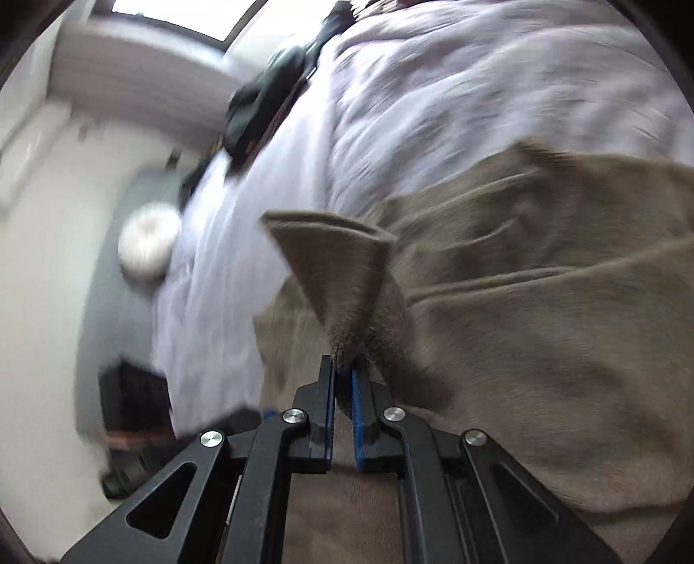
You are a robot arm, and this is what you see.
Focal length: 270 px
Measured from the camera, the spot at [387, 365] is 0.16 m away.
distance from the spot at [170, 216] to the spot at [306, 461] is roughly 1.42 m
From the lens, the spot at [306, 461] is about 0.07 m away.
The distance from the camera to the spot at [457, 122] is 0.16 m.
From where the picture was taken, the spot at [522, 355] is about 0.11 m away.
